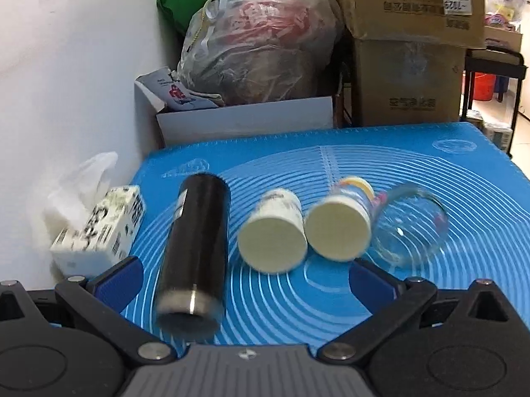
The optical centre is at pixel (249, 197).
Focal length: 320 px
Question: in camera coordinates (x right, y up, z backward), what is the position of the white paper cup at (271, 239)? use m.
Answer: (0.021, -0.054, -0.305)

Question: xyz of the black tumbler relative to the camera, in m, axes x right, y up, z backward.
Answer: (-0.050, -0.086, -0.250)

